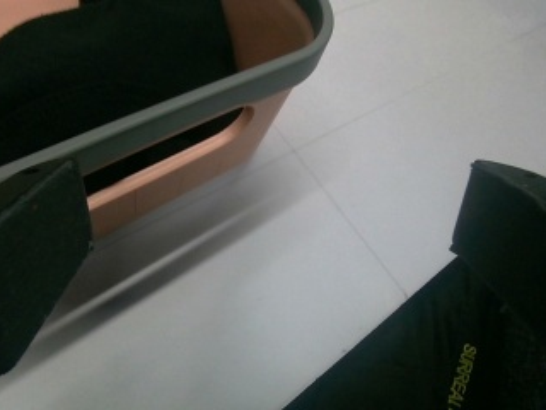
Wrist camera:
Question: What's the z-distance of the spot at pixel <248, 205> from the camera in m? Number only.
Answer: 0.205

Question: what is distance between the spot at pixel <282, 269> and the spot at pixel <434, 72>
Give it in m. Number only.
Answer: 0.218

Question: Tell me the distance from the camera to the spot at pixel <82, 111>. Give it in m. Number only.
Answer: 0.120

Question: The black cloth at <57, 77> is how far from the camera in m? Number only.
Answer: 0.116

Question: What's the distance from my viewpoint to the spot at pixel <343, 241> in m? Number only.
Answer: 0.212

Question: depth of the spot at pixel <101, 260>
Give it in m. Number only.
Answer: 0.170

